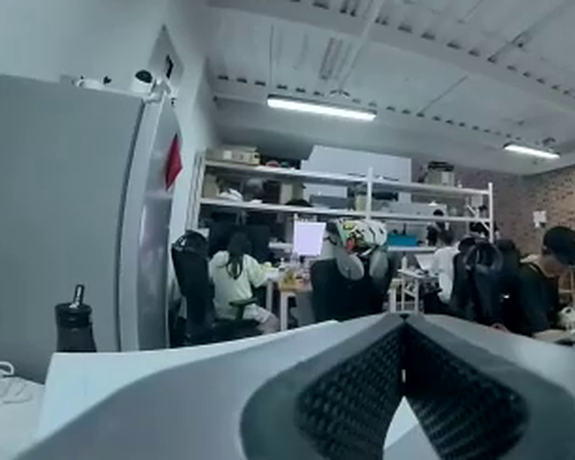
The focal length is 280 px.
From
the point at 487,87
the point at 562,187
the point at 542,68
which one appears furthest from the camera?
the point at 562,187

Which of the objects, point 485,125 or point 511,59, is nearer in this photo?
point 511,59

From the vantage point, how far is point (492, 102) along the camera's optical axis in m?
2.652

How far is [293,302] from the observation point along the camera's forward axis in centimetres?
243.9

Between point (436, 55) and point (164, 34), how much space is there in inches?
81.48

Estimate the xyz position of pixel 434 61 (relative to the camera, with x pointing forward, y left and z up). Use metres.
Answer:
(1.977, -1.199, 1.489)

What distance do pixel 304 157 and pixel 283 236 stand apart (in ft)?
5.605

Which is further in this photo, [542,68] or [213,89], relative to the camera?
[213,89]

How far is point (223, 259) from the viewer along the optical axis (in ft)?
8.250

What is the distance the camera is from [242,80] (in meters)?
3.423

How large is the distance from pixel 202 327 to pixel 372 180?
7.820 feet

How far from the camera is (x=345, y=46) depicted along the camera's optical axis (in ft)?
7.683

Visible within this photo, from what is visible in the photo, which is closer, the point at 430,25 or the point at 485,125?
the point at 430,25

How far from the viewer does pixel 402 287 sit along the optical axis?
3.318 m

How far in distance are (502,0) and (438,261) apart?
2.527m

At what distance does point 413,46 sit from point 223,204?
2.576 m

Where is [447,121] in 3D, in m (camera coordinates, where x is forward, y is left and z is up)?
(3.486, -2.264, 1.582)

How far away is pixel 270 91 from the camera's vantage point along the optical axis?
11.439 ft

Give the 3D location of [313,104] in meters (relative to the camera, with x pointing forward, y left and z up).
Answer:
(2.832, -0.217, 1.297)

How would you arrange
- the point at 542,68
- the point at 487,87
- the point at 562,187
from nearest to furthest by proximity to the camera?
1. the point at 542,68
2. the point at 487,87
3. the point at 562,187

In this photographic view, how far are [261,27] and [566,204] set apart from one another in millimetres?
5219

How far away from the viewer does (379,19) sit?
1.874 m

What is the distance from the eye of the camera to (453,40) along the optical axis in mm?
1837
